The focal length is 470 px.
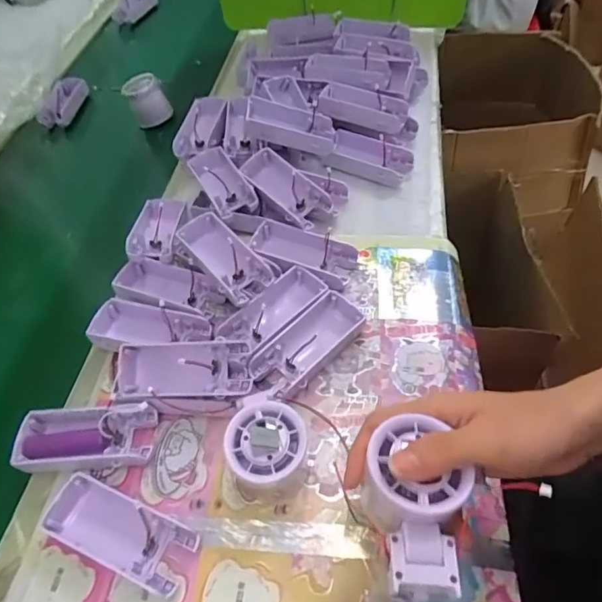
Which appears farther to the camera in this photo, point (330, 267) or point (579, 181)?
point (579, 181)

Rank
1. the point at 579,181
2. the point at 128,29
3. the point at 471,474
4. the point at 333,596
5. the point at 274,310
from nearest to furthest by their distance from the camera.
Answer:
1. the point at 471,474
2. the point at 333,596
3. the point at 274,310
4. the point at 579,181
5. the point at 128,29

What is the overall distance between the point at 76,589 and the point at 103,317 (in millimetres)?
224

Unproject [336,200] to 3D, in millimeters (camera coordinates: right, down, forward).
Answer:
(40, -114, 531)

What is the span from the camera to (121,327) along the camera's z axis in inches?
18.12

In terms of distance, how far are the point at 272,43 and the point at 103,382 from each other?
2.050ft

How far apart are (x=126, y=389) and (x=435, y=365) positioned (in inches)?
10.44

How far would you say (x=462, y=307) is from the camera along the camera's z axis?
0.456m

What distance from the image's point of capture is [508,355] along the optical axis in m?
0.701

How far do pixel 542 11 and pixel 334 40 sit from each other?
0.658 m

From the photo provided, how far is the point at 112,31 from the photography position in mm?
963

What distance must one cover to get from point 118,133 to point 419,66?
1.772 feet

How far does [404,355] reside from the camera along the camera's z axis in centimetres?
41.9

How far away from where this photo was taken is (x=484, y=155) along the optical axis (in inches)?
33.54

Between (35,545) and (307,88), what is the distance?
0.568 meters

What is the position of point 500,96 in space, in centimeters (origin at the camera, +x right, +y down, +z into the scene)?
(45.7, -46.7, 106.7)

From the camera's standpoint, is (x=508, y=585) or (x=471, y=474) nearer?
(x=471, y=474)

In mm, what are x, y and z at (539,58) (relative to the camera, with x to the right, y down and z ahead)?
(496, -504, 974)

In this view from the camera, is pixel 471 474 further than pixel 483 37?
No

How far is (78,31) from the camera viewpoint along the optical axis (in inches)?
39.42

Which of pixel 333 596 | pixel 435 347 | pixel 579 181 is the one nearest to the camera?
pixel 333 596

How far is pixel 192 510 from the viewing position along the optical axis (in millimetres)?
355

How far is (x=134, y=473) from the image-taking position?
0.372 metres
